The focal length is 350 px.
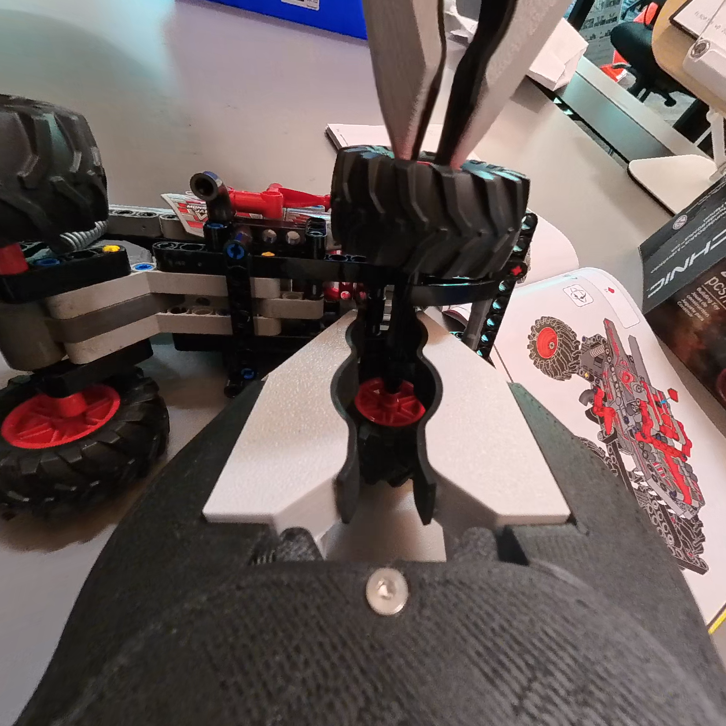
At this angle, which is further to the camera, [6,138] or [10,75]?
[10,75]

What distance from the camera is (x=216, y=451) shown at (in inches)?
3.06

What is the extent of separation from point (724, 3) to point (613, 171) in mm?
130

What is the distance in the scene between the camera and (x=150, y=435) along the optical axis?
0.13 m

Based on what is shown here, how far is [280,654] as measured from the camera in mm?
47

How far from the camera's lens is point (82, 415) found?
127mm

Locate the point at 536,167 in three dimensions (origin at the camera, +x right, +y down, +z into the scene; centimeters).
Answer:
(16.8, -18.9, 32.0)

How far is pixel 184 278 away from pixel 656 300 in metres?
0.29

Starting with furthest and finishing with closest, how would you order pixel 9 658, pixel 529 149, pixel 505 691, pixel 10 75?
pixel 529 149 → pixel 10 75 → pixel 9 658 → pixel 505 691

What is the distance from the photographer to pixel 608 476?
0.07 m

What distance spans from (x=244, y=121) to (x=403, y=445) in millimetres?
285

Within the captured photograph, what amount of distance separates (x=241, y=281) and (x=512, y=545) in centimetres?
10.4

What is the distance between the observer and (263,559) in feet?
0.21

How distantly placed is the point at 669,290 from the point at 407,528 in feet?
0.77

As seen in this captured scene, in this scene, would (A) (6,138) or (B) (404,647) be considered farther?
(A) (6,138)

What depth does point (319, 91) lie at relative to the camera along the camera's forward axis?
0.32 m

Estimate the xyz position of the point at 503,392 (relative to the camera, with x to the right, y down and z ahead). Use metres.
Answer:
(0.036, 0.007, 0.089)

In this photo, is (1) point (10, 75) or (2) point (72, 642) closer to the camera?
(2) point (72, 642)

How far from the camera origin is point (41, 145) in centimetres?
7.7

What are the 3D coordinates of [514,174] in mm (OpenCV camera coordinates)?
(41, -51, 90)

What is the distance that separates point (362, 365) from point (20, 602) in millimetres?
135

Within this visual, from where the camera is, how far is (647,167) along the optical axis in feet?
1.16

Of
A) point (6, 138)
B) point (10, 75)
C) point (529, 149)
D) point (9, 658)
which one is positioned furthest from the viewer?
point (529, 149)
